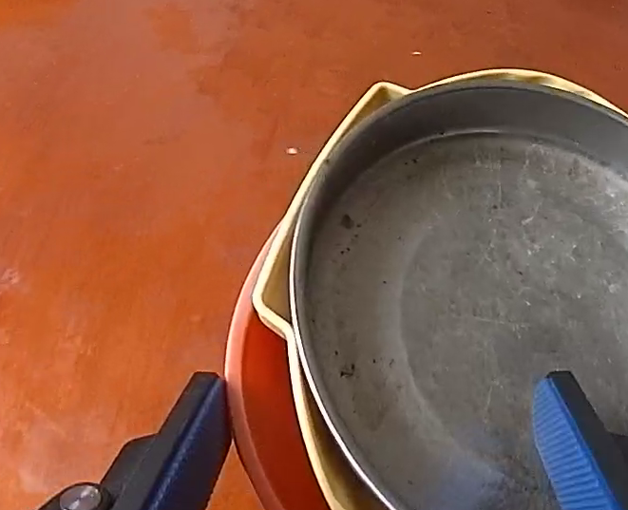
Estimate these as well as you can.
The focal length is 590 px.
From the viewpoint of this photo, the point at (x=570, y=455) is 9 cm away.
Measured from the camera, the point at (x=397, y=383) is 13 cm away.
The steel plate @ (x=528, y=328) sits 14 cm from the camera.
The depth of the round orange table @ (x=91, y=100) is 19 cm.
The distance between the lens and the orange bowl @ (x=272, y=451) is 11 cm.
